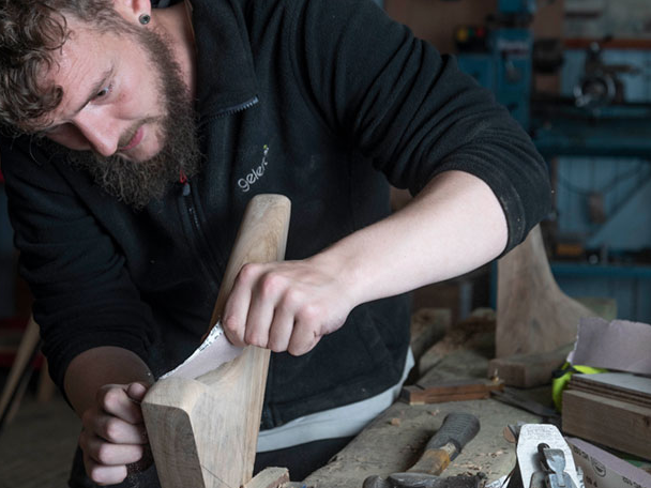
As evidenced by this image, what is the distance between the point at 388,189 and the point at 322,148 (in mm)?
212

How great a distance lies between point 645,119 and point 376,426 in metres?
3.26

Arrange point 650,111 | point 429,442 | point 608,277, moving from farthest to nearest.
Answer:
point 608,277, point 650,111, point 429,442

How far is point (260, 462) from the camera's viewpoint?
1.63 m

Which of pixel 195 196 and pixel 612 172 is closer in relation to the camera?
pixel 195 196

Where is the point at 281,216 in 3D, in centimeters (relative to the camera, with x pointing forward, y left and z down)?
(129, 6, -4)

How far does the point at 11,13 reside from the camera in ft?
4.05

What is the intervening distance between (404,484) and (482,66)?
146 inches

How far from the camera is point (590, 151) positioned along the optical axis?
439cm

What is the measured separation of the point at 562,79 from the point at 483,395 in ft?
13.0

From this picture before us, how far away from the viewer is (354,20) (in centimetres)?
145

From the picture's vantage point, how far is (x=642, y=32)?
16.8 ft

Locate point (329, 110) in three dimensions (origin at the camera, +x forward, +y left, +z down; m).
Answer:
(1.51, -0.01, -0.21)

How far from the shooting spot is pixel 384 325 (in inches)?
67.6

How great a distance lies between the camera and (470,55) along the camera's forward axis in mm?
4629

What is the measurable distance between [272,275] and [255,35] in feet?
1.91

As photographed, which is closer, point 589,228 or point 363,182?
point 363,182

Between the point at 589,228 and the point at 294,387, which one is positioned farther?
the point at 589,228

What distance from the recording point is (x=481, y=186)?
123 cm

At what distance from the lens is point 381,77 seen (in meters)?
1.41

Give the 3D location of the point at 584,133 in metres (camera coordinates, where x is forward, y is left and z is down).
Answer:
(4.37, -1.17, -0.50)

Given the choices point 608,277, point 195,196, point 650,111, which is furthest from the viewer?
point 608,277

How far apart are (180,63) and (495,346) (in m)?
0.80
